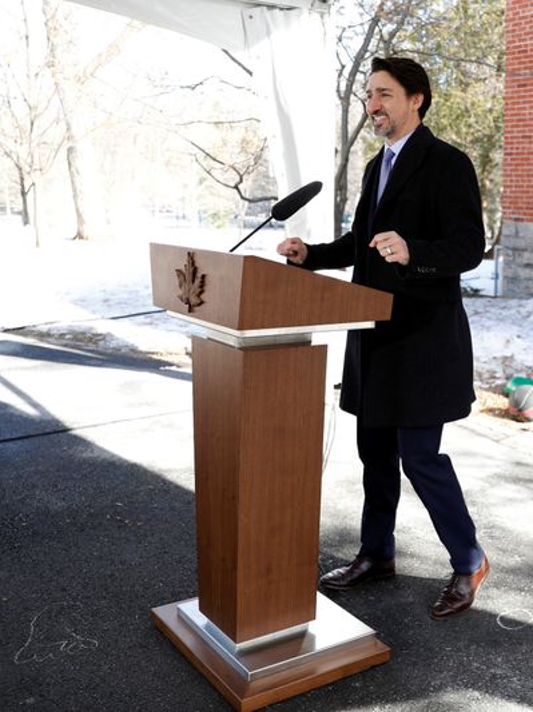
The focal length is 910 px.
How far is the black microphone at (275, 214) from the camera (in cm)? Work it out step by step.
Edges: (228, 251), (322, 183)
Real size parallel to the image plane ≈ 35.2 cm
Apparent size = √((322 − 228)² + (251 − 183)²) = 116 px
Depth = focal length × real size / apparent size = 910 × 35.2 / 116 = 276.1 cm
